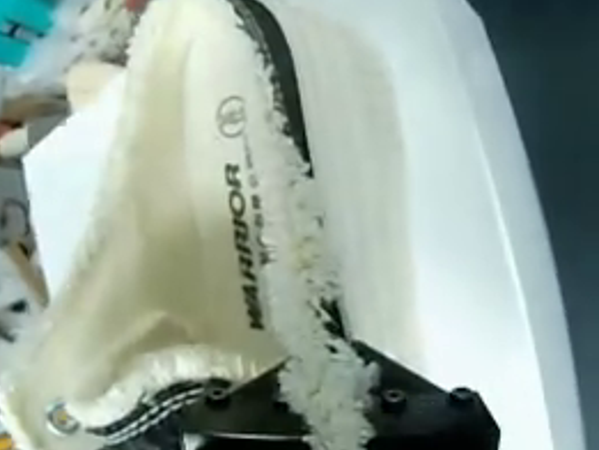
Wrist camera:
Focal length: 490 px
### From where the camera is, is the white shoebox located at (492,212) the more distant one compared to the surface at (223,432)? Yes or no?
yes

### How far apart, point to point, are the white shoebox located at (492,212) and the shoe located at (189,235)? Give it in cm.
9.6 cm

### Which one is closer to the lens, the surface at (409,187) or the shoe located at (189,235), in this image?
the shoe located at (189,235)

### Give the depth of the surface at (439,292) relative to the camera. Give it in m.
0.164 m

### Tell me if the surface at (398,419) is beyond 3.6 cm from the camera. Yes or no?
yes

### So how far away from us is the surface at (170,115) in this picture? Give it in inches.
5.1 in

